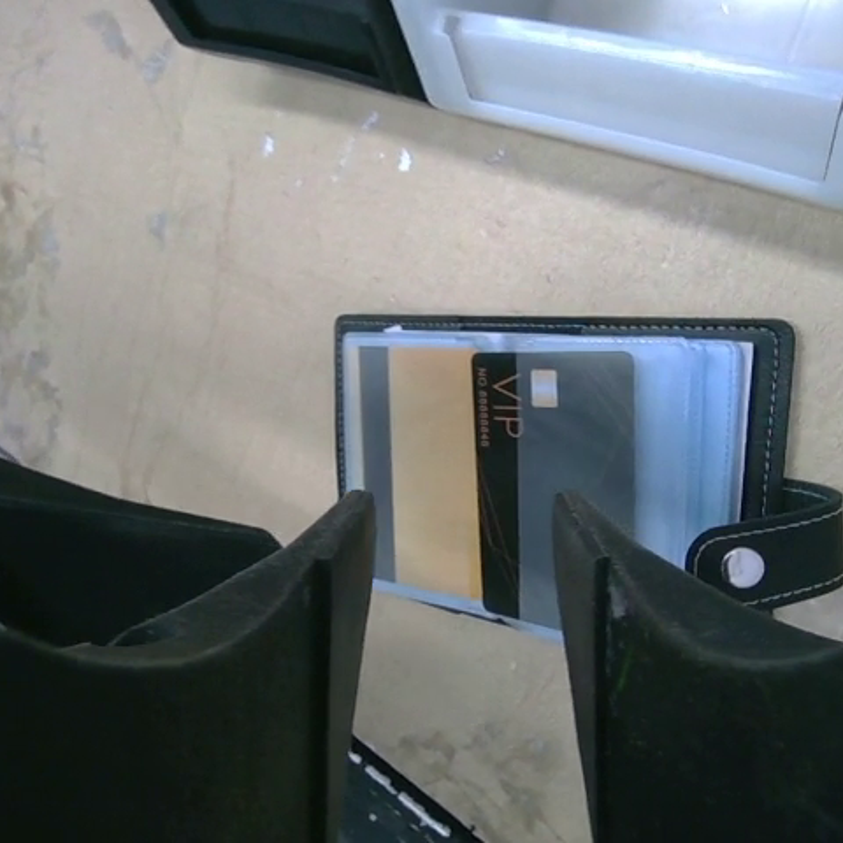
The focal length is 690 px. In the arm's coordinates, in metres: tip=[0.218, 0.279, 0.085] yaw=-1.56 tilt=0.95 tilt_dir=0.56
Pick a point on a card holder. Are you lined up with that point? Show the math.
Card holder: pixel (699, 387)
Going straight down, the gripper lands at: (592, 464)
Gap right in the picture ≈ 0.030 m
Gap up in the picture ≈ 0.024 m
Picture right, in the arm's axes = (cos(yaw), sin(yaw)) = (cos(-1.56), sin(-1.56)) = (0.011, -1.000)
Picture up, in the arm's axes = (-sin(yaw), cos(yaw)) = (1.000, 0.011)
Move = gap right × picture right + gap up × picture up = 0.030 × (0.011, -1.000) + 0.024 × (1.000, 0.011) = (0.024, -0.030) m
Goal = tip + move = (0.218, 0.279) + (0.024, -0.030) = (0.242, 0.249) m
Distance to move = √(0.024² + (-0.030)²) = 0.038 m
Lined up (within 0.02 m)? 0.038 ≥ 0.02, so no
